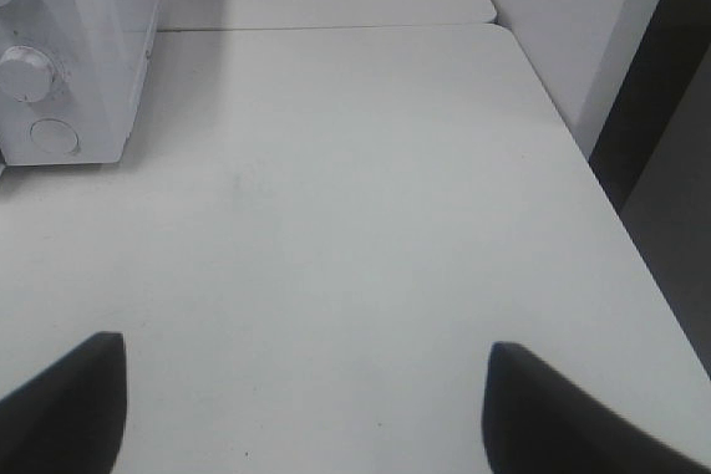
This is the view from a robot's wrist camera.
Input: how far to strafe and how far to raise or lower to aim at the microwave near [64, 55]
Output: 0.170 m to the left and 0.021 m up in the gripper's frame.
Input: By how much should the gripper move forward to bring its tips level with the microwave near [64, 55]?
Output: About 0.362 m.
